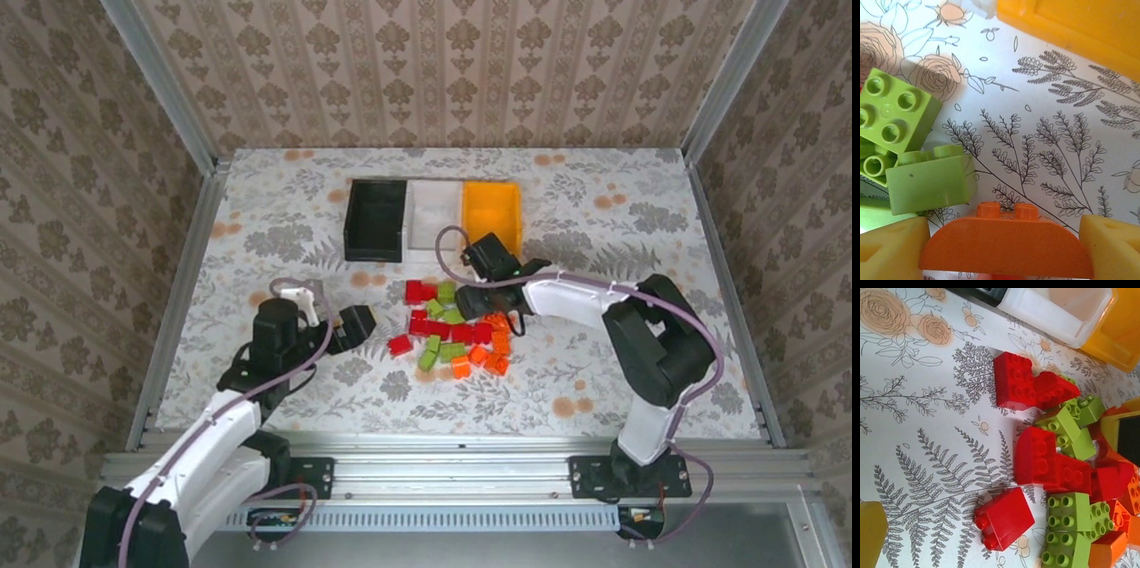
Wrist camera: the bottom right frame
the lone red brick located at (1005,518) along-axis offset from the jaw tips	2.9 inches
horizontal and vertical TCP correction for the lone red brick located at (1005,518)	Left: 0.3 inches / down: 3.2 inches
